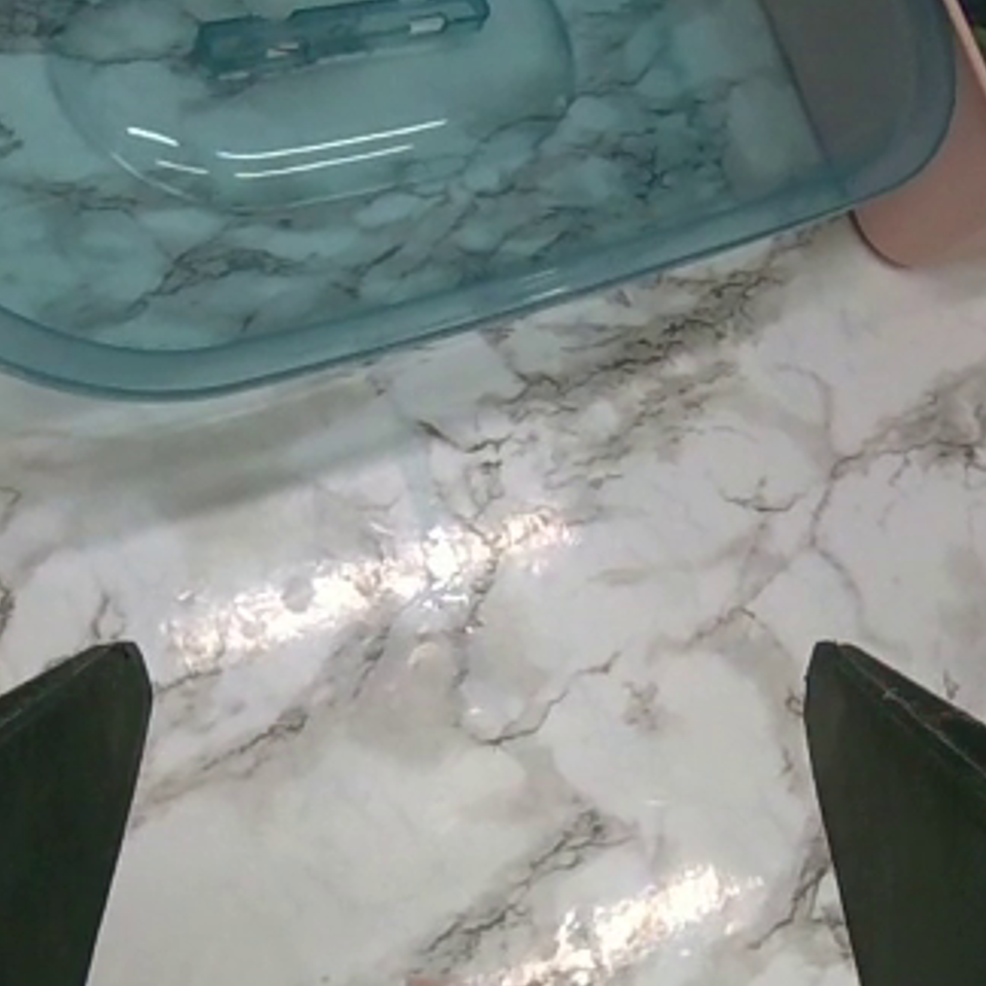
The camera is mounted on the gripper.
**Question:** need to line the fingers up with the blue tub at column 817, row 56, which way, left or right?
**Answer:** Right

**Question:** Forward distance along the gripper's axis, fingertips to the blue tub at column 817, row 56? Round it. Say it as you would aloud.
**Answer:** Fourteen inches

